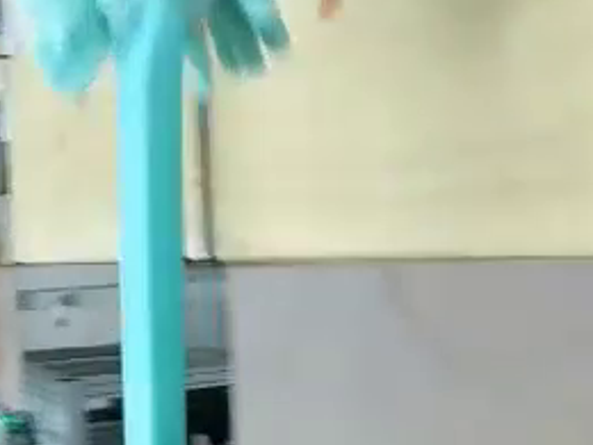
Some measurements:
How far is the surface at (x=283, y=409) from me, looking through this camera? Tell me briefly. 99.8 cm or so.
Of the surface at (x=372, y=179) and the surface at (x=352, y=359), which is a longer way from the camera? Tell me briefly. The surface at (x=352, y=359) is the farther one.
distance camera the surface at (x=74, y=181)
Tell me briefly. I'd say 58.5 cm.
